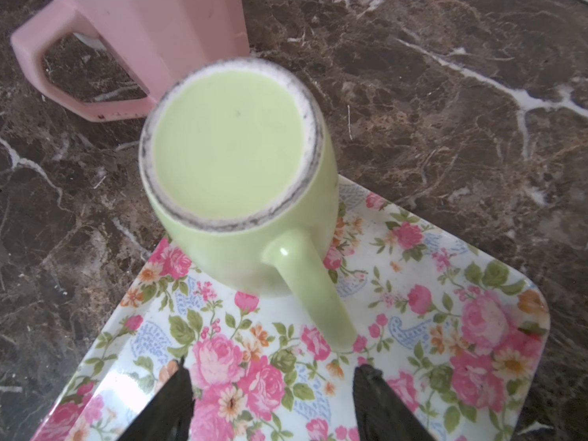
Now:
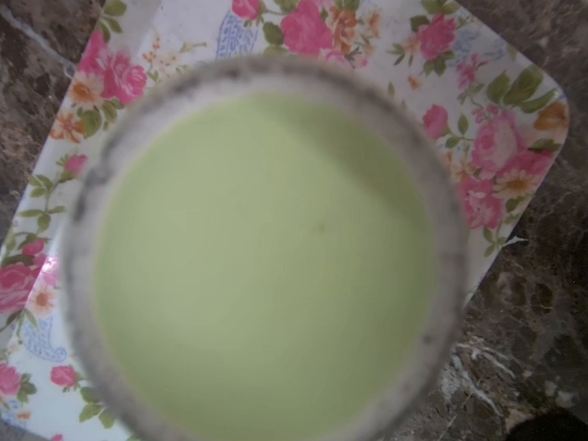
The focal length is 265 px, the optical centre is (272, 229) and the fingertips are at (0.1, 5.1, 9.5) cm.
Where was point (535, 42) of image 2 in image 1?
[502, 234]
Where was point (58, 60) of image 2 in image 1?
[138, 249]
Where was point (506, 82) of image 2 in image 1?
[479, 269]
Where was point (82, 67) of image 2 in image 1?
[151, 259]
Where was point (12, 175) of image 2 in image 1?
[88, 326]
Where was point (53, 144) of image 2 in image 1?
[121, 308]
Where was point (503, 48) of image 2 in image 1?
[465, 246]
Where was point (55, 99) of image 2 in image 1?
[130, 273]
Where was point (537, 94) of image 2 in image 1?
[510, 281]
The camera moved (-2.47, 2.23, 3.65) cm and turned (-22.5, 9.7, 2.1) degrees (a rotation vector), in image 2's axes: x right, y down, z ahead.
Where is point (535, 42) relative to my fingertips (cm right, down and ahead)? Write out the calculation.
Match in image 1: (502, 234)
Lens distortion: small
With the camera's turn undone = (502, 234) rotated by (22.5, -9.7, -2.1) degrees = (444, 123)
Disparity in x = 444 − 535 = -91 px
Pixels from centre = 444 − 272 = 172 px
Depth = (focal length × move right − pixels from centre × move ahead) ÷ disparity = (265 × (-2.47) − 172 × 3.65) ÷ (-91) = (-654.55 − 627.8) ÷ (-91) = -1282.35 ÷ (-91) = 14.1 cm
Right of the camera ≈ 14.0 cm
Down from the camera ≈ -9.4 cm
Offset = (right, down, depth) − fingertips = (14.0, -9.4, 14.1) − (0.1, 5.1, 9.5) = (13.9, -14.5, 4.6) cm
Between the fingers? no
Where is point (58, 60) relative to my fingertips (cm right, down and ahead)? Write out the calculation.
Match in image 1: (138, 249)
Lens distortion: small, but non-square pixels can throw off triangulation
Estimated depth ≈ 12.7 cm
Right of the camera ≈ -10.3 cm
Down from the camera ≈ -7.6 cm
Offset = (right, down, depth) − fingertips = (-10.3, -7.6, 12.7) − (0.1, 5.1, 9.5) = (-10.4, -12.7, 3.2) cm
Between the fingers? no
